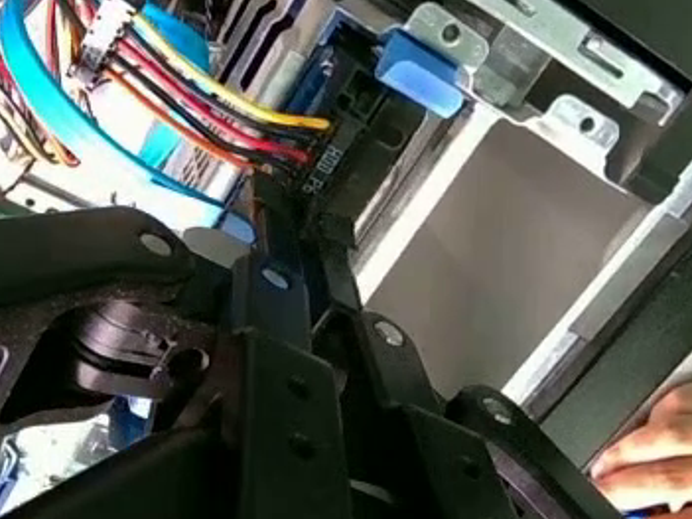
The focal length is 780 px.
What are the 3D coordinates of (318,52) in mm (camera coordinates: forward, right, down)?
(160, -6, -42)

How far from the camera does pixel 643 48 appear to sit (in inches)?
6.02

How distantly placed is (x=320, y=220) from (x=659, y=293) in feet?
0.24

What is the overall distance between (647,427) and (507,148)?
0.22 metres

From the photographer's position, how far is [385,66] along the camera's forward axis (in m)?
0.15

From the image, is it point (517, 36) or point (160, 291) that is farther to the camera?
point (517, 36)

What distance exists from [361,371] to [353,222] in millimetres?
58

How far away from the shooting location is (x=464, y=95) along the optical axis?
0.529 ft

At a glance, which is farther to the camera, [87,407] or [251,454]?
[87,407]

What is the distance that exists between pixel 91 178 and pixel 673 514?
328 mm

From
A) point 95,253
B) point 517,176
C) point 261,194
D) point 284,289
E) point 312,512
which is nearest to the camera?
point 312,512

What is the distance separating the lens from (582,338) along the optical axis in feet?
0.58

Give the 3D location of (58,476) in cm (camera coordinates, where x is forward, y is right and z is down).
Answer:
(34.9, -13.5, 10.2)

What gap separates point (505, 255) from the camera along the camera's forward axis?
0.24 metres

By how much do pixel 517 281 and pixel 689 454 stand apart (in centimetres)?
24.2

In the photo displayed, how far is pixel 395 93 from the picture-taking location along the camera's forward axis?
15.9 cm

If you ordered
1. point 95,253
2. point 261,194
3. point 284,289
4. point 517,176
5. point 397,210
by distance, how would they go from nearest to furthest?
point 95,253, point 284,289, point 261,194, point 397,210, point 517,176

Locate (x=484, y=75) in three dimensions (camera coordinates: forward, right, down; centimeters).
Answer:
(16.1, 2.7, -3.6)

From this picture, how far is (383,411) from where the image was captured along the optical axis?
107 mm

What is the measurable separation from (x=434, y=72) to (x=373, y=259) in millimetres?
44

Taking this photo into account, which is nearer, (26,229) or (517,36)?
(26,229)

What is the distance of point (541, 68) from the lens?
0.533 ft

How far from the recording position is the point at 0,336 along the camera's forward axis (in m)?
0.08
